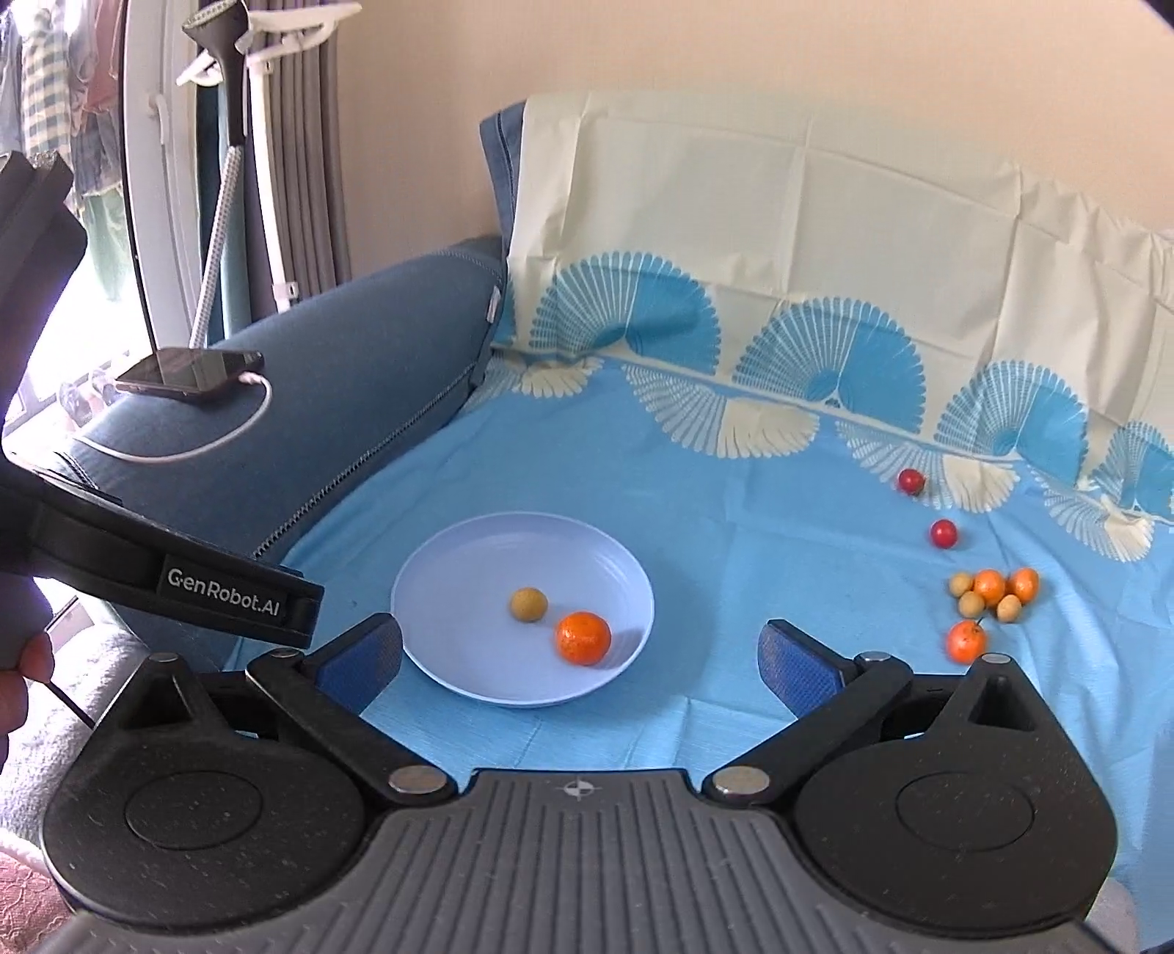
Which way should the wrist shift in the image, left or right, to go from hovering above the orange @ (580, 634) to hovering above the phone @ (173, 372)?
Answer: Left
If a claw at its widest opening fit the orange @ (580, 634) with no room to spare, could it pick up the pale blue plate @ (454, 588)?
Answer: No
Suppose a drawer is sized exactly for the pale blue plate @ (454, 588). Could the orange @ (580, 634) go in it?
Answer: Yes
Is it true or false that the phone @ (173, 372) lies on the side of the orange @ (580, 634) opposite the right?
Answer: True
